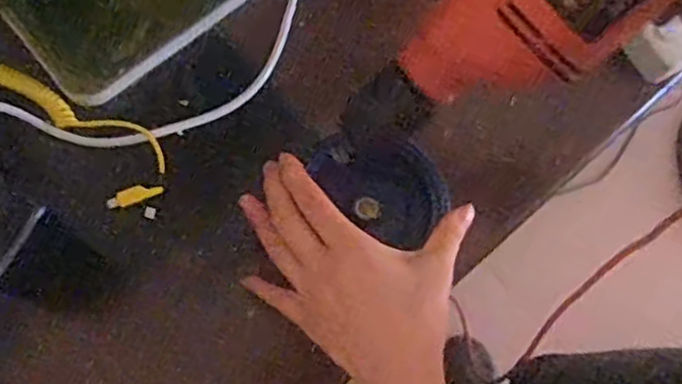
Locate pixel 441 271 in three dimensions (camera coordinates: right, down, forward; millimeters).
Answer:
(55, 45, 410)

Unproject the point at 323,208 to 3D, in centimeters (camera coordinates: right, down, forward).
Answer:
(-1.2, 1.0, 42.3)

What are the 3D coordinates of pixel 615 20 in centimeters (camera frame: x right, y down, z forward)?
(12.7, -8.1, 35.0)

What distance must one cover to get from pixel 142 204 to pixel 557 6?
0.310 metres

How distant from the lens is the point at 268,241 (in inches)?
17.27

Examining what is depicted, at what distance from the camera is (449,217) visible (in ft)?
1.446

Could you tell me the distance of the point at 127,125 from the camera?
513mm

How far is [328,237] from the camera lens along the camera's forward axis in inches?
16.40

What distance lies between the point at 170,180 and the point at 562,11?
0.300 meters

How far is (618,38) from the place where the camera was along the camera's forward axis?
1.167ft

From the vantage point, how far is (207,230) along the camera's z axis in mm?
518

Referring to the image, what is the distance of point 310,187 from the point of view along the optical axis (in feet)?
1.412

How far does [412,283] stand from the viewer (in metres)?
0.405

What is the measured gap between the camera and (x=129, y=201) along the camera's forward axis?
50.1 centimetres
